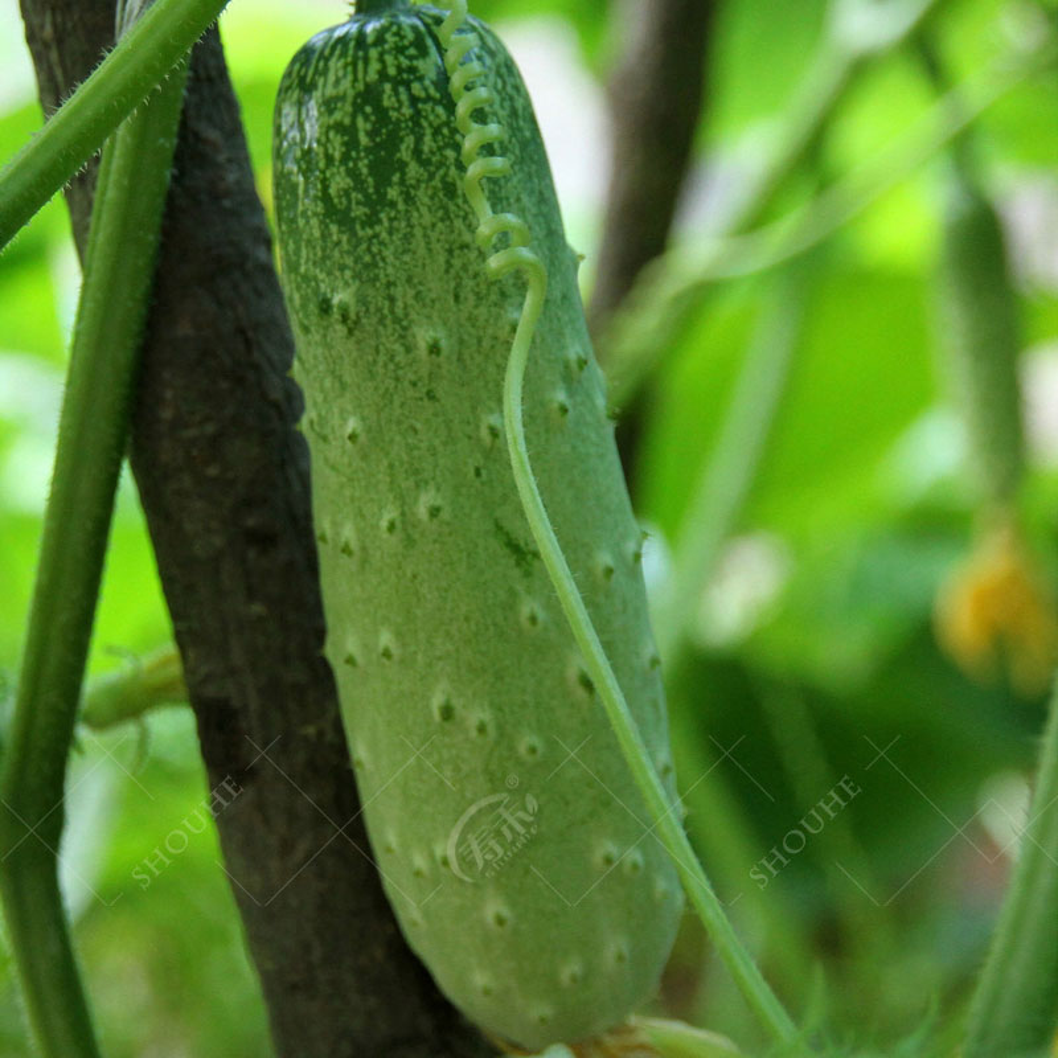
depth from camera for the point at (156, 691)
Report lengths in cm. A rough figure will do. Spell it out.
thirty-four centimetres
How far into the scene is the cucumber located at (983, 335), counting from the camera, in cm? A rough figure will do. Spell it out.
forty-five centimetres
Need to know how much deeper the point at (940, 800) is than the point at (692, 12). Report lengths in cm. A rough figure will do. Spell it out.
ten centimetres
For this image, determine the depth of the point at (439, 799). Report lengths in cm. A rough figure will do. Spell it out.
thirty-one centimetres
